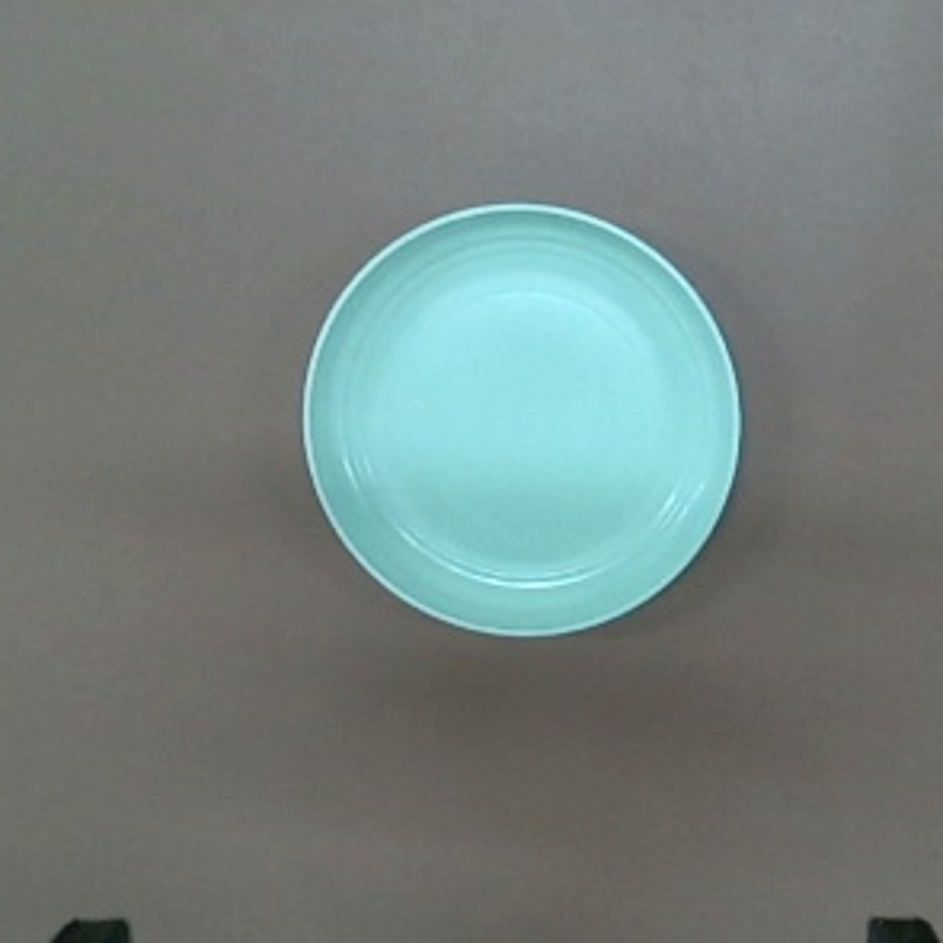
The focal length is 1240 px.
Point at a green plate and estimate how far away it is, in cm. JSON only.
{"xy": [519, 401], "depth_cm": 58.1}
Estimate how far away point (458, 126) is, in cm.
56.0
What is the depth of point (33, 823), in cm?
64.3
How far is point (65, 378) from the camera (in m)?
0.592
